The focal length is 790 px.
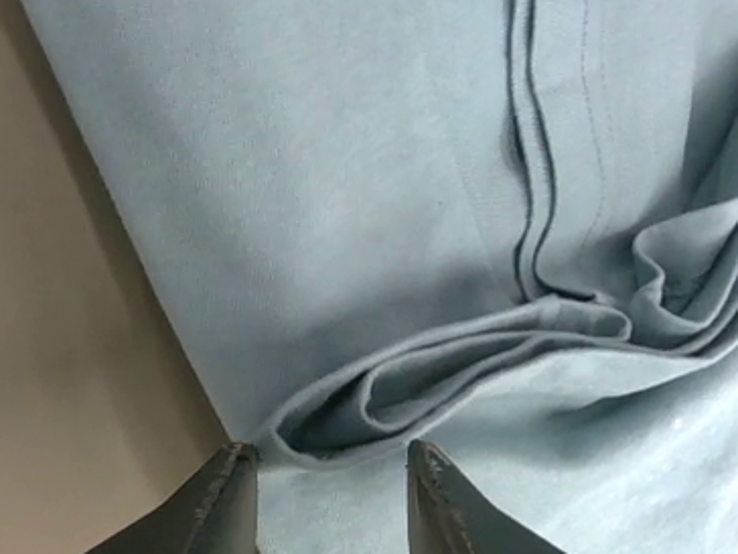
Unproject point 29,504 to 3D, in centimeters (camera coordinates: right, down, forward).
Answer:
(-7.1, 4.7, 15.8)

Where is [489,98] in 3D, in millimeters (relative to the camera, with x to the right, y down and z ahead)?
(29, -42, 197)

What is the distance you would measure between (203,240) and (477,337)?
6.7 cm

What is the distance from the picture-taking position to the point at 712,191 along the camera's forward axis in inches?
9.63

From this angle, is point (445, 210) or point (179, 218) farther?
point (445, 210)

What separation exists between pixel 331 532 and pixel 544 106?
0.381ft

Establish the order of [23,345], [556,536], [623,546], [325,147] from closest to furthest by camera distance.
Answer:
1. [23,345]
2. [325,147]
3. [556,536]
4. [623,546]

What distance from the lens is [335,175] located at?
0.175 metres

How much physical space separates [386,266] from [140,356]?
59 mm

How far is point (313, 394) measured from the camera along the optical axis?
0.163 meters

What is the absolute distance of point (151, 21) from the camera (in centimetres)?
14.9

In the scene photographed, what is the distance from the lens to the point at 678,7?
0.741ft

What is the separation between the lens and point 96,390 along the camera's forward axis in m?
0.162

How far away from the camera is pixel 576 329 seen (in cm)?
20.5

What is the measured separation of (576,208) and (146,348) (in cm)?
11.7

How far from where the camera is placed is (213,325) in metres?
0.163

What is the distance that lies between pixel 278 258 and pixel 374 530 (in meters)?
0.066

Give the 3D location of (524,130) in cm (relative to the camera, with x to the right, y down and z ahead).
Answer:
(3.8, -3.6, 20.3)

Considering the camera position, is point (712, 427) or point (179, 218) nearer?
point (179, 218)

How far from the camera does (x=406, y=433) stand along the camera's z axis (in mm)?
170

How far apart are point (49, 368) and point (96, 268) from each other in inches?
0.88

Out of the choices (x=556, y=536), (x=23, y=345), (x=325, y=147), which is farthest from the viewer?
(x=556, y=536)

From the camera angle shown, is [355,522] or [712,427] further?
[712,427]
